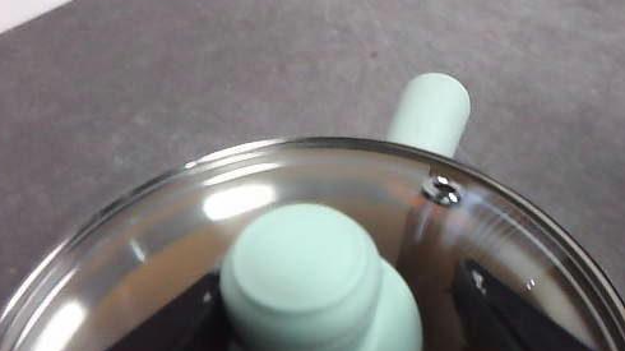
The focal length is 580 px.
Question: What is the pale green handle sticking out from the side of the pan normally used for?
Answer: It is used for holding and lifting the pan.

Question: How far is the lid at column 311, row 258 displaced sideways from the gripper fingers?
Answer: Left: 0.6cm.

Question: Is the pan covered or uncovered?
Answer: The pan is covered.

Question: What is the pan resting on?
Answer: On a grey surface

